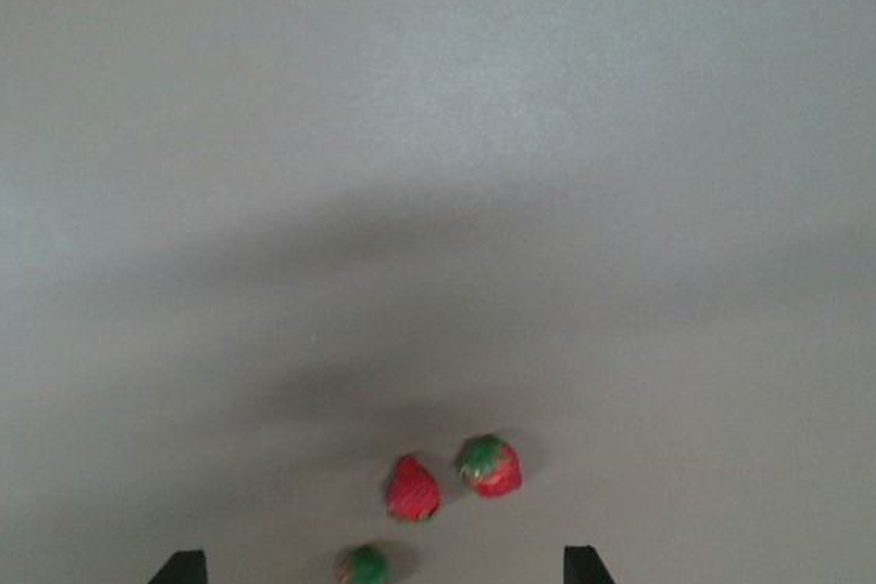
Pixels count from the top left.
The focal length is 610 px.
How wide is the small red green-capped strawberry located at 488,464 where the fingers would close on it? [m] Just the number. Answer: 0.032
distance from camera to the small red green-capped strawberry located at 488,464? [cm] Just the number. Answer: 33.5
